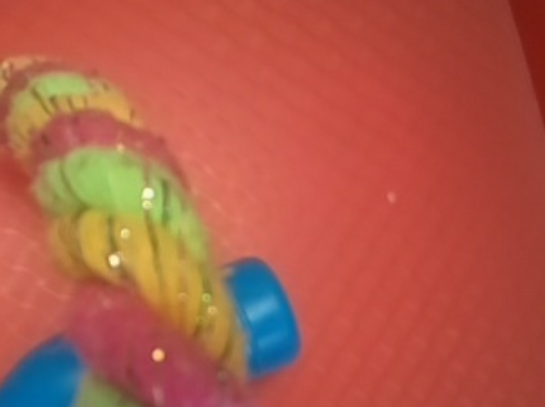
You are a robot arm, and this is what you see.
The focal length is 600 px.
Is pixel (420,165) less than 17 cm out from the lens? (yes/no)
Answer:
No.
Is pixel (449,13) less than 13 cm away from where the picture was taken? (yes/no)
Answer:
No.
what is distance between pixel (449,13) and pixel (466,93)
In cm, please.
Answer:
2.9
